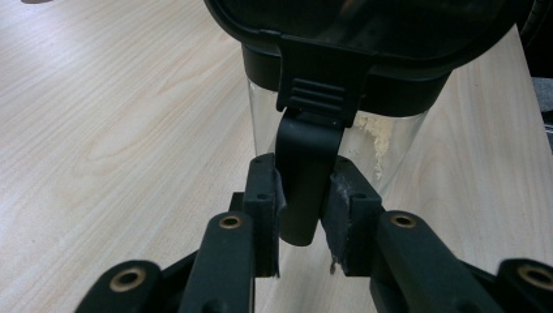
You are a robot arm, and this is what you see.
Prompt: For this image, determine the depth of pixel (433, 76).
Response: ~6.6 cm.

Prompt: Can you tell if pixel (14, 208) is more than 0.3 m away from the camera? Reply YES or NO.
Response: NO.

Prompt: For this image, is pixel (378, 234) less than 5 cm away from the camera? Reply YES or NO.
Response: NO.

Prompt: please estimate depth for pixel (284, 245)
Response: ~13.8 cm.

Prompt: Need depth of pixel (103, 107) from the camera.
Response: ~20.5 cm.

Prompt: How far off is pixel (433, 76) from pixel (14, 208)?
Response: ~20.4 cm.

